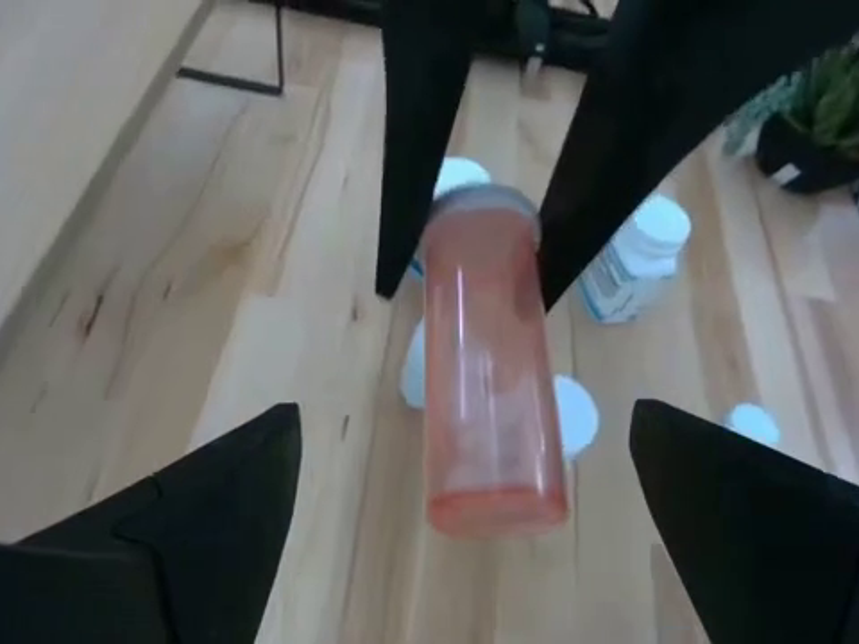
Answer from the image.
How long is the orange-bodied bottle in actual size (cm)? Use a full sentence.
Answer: Tip to tip, the orange-bodied bottle measures about 6.5 cm.
